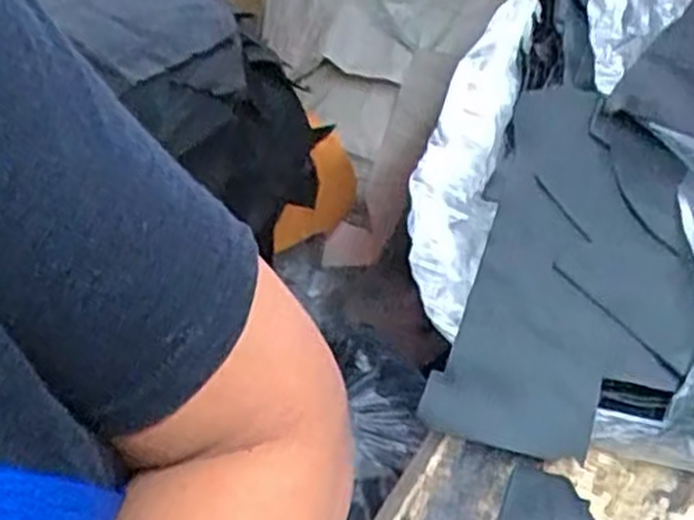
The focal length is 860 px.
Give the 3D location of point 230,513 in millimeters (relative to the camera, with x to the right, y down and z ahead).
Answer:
(-36, 78, 267)

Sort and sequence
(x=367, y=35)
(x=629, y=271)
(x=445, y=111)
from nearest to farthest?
1. (x=629, y=271)
2. (x=445, y=111)
3. (x=367, y=35)

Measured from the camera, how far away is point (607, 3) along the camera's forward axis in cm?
49.8

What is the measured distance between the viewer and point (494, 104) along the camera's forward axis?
1.718 ft

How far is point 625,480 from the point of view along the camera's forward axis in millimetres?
396

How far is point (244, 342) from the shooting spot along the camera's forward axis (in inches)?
10.71

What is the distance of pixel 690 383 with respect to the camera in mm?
374

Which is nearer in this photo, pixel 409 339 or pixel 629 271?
pixel 629 271

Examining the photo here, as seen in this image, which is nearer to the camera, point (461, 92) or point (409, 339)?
point (461, 92)

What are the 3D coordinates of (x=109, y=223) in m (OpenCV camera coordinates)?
(-0.064, -0.010, 0.235)

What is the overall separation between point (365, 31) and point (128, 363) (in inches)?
41.05

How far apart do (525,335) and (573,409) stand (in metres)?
0.04

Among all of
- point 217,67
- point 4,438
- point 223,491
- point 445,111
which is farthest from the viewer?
point 217,67

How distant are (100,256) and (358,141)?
103.7 cm

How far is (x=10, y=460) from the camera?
221mm

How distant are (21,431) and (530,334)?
0.804 ft

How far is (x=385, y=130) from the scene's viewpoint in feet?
4.02

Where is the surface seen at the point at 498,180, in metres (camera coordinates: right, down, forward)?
(0.077, -0.041, 0.433)

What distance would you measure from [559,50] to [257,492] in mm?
322

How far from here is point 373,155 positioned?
4.097ft

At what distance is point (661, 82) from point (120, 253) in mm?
300

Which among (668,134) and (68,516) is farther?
(668,134)

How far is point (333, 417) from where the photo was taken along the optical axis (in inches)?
11.92
